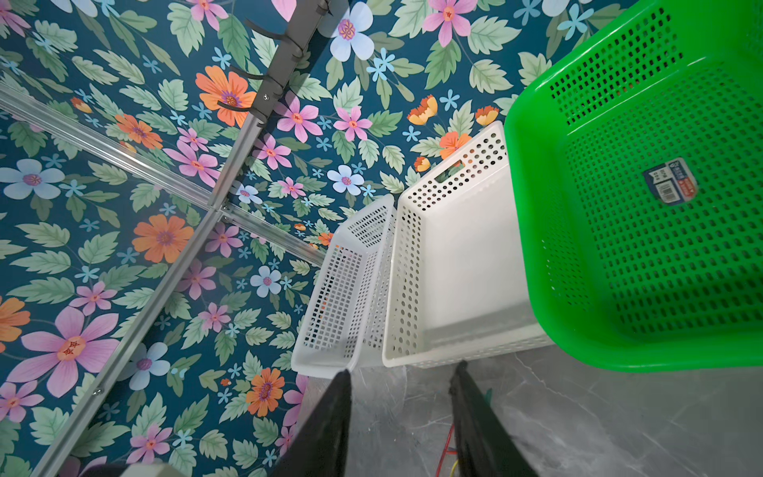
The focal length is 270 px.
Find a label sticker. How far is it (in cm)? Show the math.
Position in the image: (671, 181)
Endpoints: (664, 163), (680, 203)
Apparent size = √((680 - 664)² + (203 - 163)²) = 43 px
Real size ≈ 4.9 cm
Distance = focal length × real size / apparent size = 270 × 4.9 / 43 = 30.8 cm
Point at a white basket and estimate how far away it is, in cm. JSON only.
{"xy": [459, 310], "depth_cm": 43.5}
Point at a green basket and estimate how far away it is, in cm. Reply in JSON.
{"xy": [645, 274], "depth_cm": 27.6}
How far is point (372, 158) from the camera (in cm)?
57.1
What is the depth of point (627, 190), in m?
0.324
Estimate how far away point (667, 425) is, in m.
0.223
